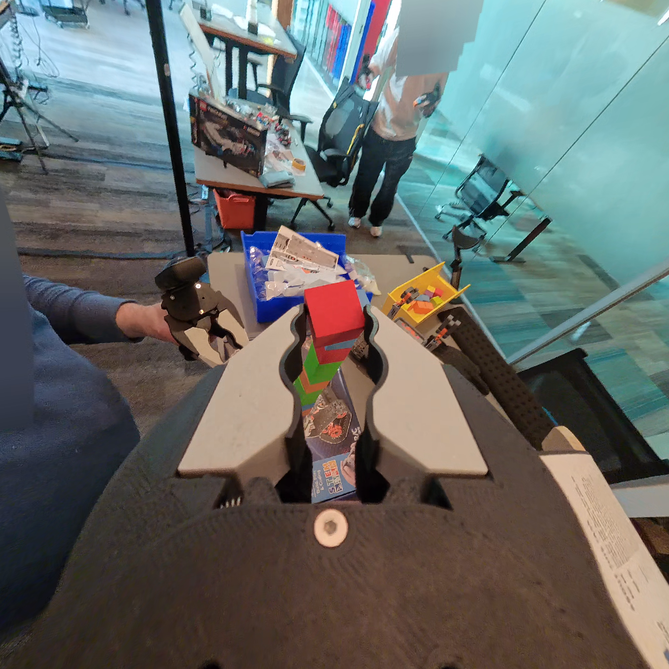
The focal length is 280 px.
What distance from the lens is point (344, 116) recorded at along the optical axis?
7.698ft

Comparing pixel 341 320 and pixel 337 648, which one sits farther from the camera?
pixel 341 320

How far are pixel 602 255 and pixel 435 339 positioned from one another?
1993 millimetres

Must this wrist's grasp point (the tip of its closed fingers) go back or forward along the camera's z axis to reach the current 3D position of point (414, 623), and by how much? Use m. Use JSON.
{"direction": "back", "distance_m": 0.113}

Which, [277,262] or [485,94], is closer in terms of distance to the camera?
[277,262]

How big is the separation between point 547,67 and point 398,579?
3051mm

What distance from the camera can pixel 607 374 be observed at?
2748 millimetres

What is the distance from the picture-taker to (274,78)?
2.60 meters

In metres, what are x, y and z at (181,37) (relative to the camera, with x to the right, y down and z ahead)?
(-2.368, -4.610, 4.351)

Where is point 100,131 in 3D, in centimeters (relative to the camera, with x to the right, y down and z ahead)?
(-213.6, -184.7, 255.9)

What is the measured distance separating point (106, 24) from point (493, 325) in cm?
636.4

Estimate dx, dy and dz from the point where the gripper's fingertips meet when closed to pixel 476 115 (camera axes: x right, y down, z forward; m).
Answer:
(1.246, -1.911, 2.312)

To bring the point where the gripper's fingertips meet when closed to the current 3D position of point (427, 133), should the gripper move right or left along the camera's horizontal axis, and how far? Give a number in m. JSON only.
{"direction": "right", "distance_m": 1.349}

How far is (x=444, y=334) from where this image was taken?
537 mm

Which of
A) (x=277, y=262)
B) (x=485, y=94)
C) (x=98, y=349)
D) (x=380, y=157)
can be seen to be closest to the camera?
(x=277, y=262)

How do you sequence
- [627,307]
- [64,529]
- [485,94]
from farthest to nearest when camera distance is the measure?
1. [627,307]
2. [485,94]
3. [64,529]

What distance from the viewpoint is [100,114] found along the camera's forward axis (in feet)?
8.90

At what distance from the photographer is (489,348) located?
0.80 m

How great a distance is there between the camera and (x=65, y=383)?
321 mm

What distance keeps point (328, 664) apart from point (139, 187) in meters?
3.05

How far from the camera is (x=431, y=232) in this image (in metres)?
3.29

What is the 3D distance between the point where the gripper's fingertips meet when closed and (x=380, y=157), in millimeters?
2457

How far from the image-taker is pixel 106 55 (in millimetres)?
3387

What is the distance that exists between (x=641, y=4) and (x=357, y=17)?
3.57 metres

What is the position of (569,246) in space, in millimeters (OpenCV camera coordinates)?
(3560, -1338, 4251)

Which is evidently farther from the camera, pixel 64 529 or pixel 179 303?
pixel 179 303

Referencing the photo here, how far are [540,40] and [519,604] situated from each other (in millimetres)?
3181
